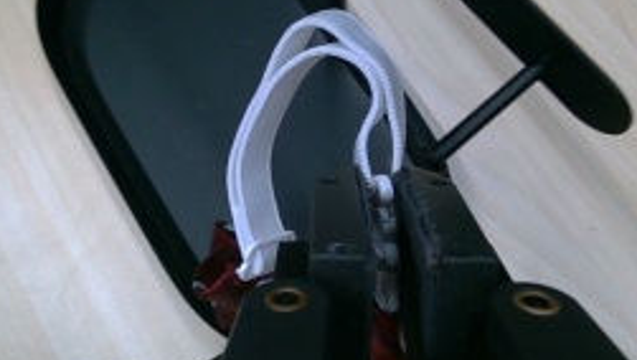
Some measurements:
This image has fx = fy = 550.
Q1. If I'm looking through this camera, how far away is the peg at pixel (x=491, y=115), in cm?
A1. I'd estimate 13.6 centimeters.

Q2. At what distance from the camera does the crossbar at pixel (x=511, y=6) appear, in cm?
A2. It's 13.2 centimeters away.

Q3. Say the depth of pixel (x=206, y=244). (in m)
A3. The depth is 0.308 meters.

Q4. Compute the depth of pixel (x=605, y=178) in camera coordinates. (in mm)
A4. Pixel (x=605, y=178) sits about 310 millimeters away.

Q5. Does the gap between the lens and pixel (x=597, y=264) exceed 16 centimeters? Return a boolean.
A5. True

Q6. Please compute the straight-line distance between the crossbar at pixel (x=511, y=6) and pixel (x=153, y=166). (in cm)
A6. Estimated: 23.8 centimeters.

